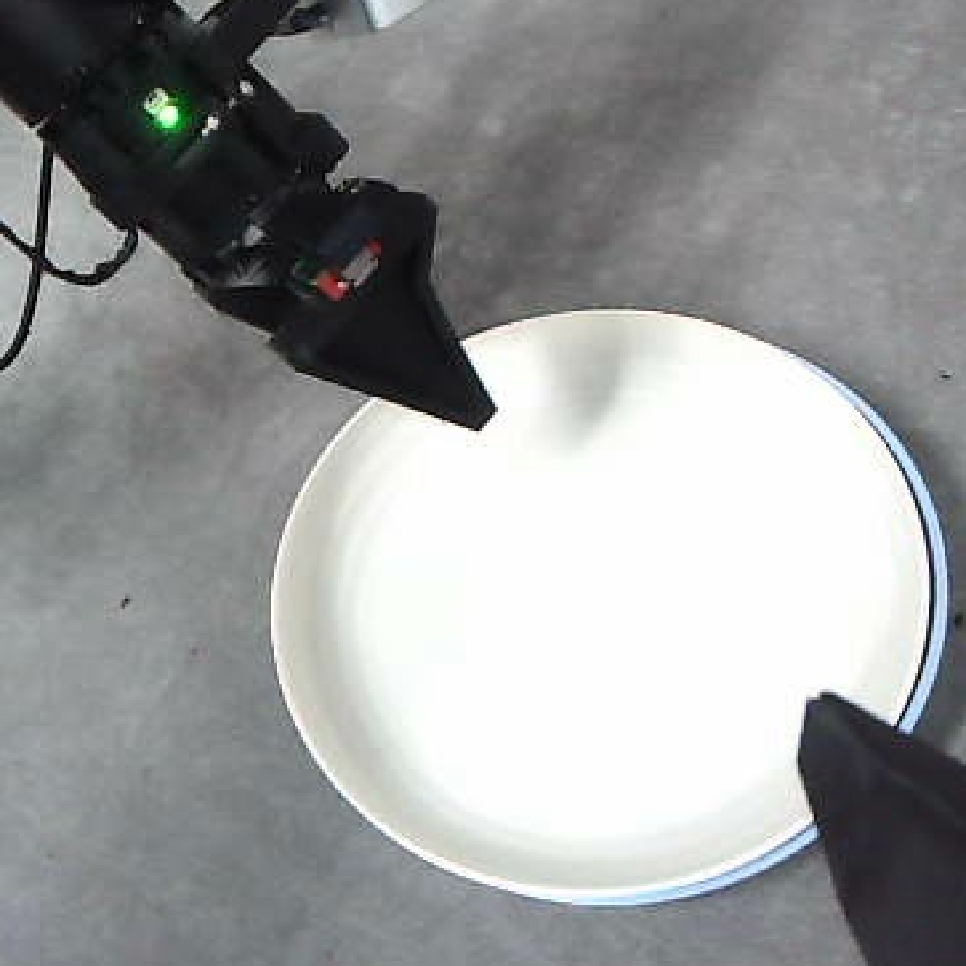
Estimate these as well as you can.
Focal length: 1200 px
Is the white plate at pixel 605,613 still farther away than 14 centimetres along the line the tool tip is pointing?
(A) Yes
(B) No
A
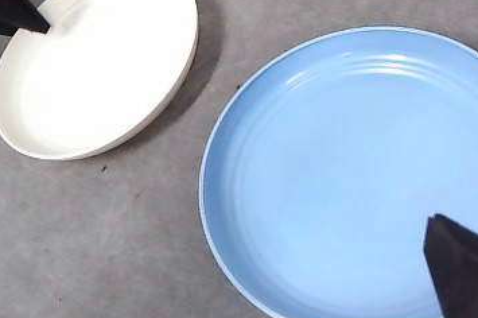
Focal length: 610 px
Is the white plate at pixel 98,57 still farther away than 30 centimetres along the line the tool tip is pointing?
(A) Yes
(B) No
A
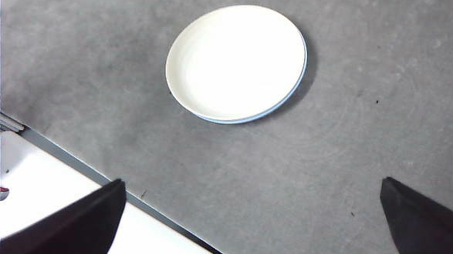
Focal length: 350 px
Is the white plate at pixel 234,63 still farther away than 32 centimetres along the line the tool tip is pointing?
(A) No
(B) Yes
B
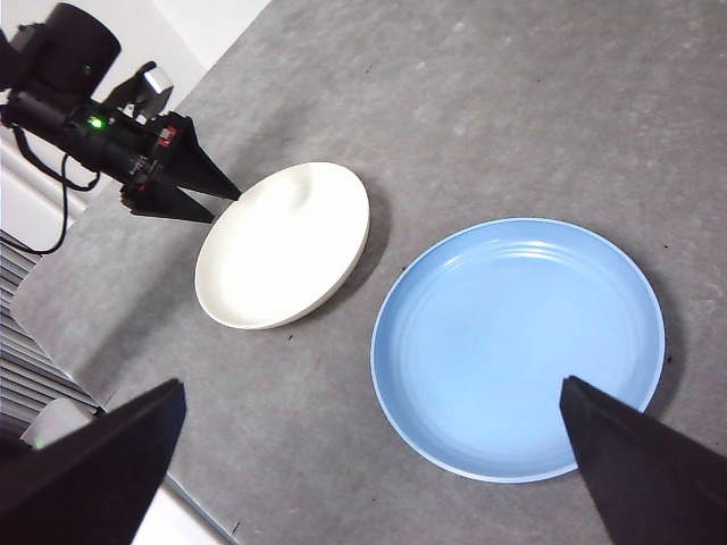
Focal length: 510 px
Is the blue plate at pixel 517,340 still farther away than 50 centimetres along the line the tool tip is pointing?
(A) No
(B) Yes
A
